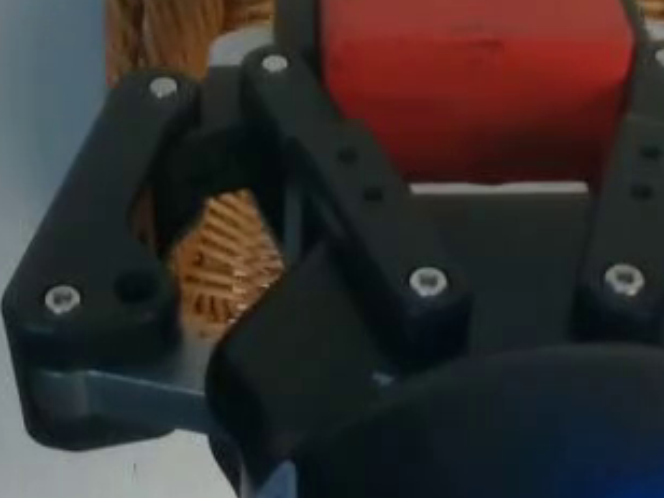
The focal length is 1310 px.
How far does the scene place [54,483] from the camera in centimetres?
52.6

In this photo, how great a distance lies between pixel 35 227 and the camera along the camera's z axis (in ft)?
1.434

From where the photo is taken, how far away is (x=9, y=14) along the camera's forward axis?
382mm

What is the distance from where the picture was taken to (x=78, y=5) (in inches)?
15.06

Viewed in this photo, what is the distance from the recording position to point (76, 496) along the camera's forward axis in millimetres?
532

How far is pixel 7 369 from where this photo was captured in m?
0.481
